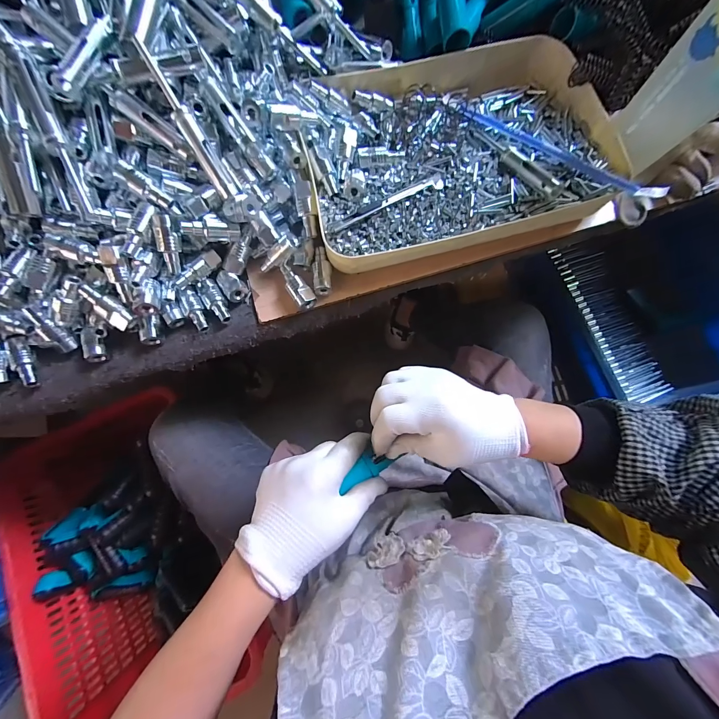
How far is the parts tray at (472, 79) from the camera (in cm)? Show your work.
Endpoints: (326, 239), (628, 168)
Physical size ≈ 34.4 cm
Size in the image = √((628 - 326)² + (239 - 168)²) = 310 px
Focal length ≈ 320 px
Depth = focal length · physical size / size in the image = 320 · 34.4 / 310 = 35.5 cm
